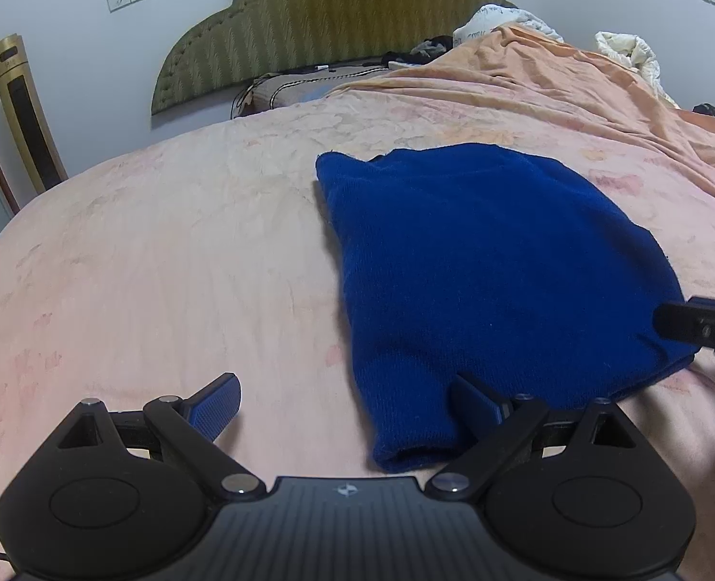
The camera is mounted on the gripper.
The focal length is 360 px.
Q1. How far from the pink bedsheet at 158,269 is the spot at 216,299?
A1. Close to 79 mm.

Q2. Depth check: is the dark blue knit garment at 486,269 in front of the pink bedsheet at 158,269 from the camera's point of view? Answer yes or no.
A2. Yes.

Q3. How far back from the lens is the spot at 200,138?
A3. Its depth is about 539 mm.

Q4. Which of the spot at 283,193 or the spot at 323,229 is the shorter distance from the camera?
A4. The spot at 323,229 is the nearer one.

